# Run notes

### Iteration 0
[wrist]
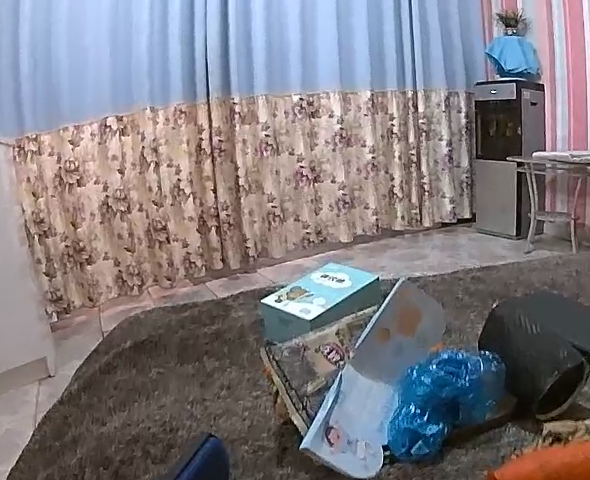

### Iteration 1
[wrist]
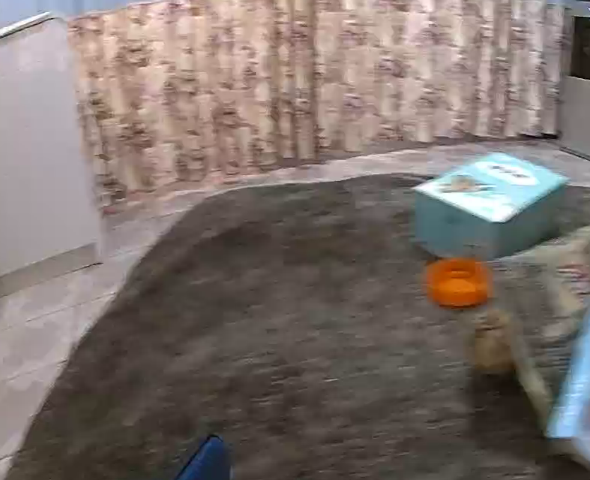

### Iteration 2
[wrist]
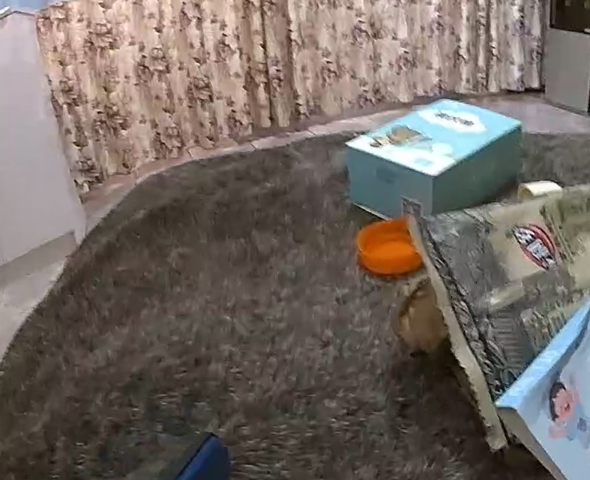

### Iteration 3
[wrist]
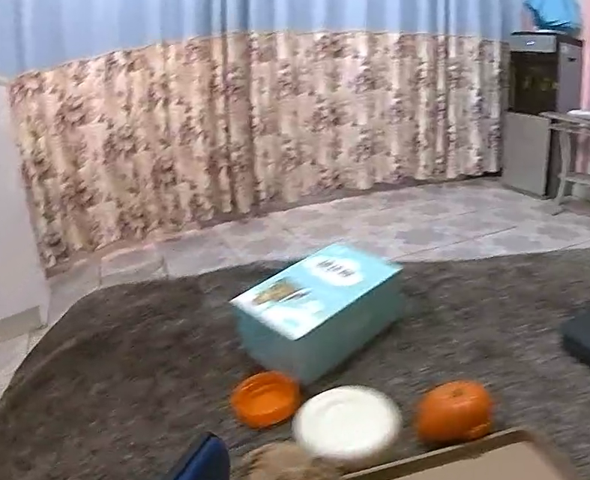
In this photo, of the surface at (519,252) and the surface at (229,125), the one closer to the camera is the surface at (519,252).
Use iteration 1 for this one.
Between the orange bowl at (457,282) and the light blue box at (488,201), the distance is six centimetres.
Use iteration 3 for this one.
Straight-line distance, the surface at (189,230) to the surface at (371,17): one hundred forty-six centimetres.
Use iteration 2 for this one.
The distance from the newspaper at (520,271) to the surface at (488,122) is seventeen centimetres.
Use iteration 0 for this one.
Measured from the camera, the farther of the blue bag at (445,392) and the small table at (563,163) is the small table.
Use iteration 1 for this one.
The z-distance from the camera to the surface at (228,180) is two hundred twenty-nine centimetres.
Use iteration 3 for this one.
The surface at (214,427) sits twenty-seven centimetres from the camera.
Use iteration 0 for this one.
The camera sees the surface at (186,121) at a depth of two hundred twenty-nine centimetres.
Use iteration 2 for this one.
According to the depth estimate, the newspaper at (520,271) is fifteen centimetres from the camera.
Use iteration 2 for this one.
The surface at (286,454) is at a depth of sixteen centimetres.
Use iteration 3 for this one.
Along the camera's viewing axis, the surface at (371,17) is two hundred thirty-one centimetres out.
